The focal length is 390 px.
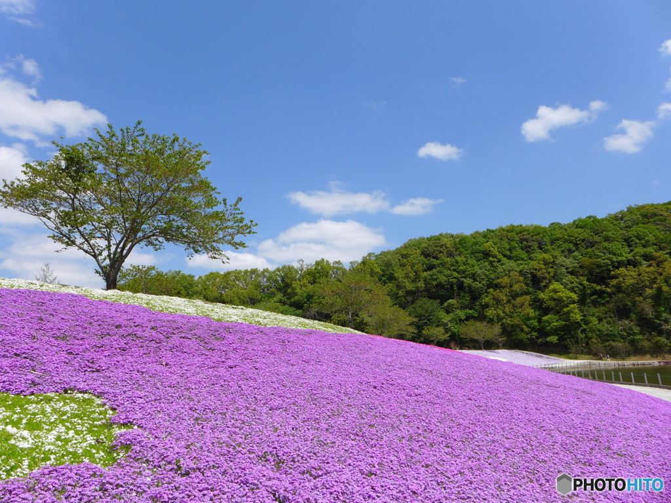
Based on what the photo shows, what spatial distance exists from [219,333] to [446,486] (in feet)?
35.3

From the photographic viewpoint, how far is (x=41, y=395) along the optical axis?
8.27 m

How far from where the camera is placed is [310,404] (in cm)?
958

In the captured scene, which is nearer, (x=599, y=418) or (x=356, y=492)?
(x=356, y=492)

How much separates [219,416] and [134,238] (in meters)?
25.8

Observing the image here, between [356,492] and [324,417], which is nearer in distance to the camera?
[356,492]

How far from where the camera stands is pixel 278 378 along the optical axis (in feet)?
36.6

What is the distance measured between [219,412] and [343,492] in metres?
3.45

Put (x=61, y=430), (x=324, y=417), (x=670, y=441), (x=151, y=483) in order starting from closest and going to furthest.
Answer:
1. (x=151, y=483)
2. (x=61, y=430)
3. (x=324, y=417)
4. (x=670, y=441)

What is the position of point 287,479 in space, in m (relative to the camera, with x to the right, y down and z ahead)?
(-0.77, 3.69, 6.32)

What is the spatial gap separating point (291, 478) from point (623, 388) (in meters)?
20.5

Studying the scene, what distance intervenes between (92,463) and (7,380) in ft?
13.0

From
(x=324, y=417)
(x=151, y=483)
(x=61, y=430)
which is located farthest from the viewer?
(x=324, y=417)

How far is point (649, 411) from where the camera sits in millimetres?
14227

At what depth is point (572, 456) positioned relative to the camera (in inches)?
344

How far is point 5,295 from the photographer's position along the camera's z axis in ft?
48.4

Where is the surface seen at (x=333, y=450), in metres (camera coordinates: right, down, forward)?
(-0.04, 3.79, 7.43)

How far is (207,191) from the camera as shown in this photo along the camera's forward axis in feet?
102

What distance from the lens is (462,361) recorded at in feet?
57.8

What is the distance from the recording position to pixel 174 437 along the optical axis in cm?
715

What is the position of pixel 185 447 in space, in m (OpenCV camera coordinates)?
(-2.65, 3.46, 6.88)

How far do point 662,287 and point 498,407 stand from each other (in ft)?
265

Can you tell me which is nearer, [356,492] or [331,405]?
[356,492]
